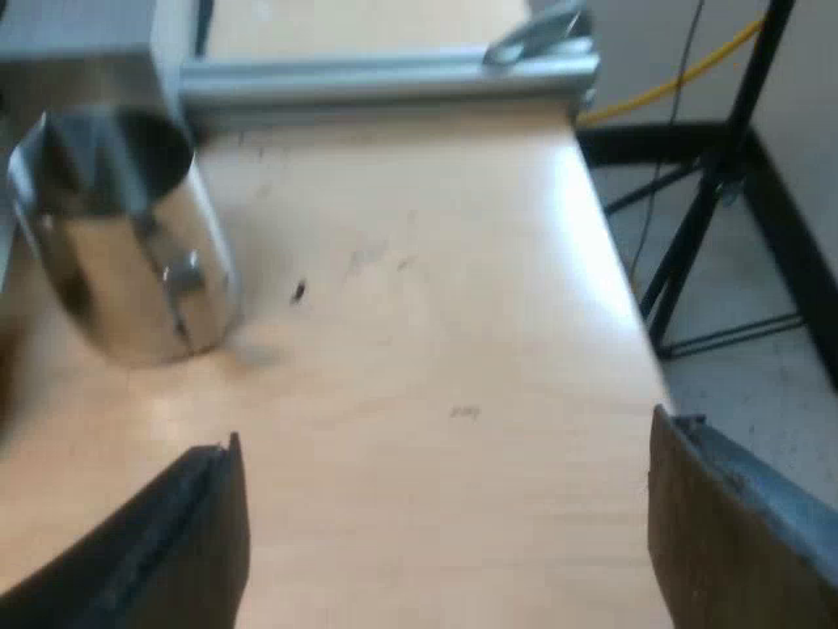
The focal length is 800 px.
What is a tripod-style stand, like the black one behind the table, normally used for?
It is normally used to hold equipment such as a camera or light steady.
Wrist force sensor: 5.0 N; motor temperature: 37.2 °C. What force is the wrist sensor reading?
The wrist force sensor reads 5.0 N.
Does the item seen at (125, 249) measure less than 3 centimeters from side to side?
no
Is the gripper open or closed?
It is open.
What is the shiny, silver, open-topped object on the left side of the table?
It is a metal pitcher or cup.
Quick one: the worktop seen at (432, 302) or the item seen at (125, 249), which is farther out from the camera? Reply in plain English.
The worktop is further away.
